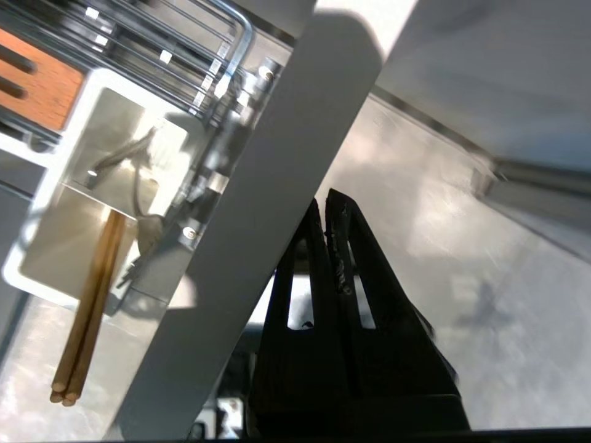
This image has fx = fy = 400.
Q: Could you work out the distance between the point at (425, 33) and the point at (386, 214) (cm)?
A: 53.4 cm.
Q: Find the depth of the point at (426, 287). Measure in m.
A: 0.974 m.
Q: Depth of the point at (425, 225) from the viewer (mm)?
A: 941 mm.
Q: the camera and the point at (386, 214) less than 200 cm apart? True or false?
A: True.
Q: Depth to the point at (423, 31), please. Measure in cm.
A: 43.4 cm.
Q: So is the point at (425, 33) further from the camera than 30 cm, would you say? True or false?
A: True.
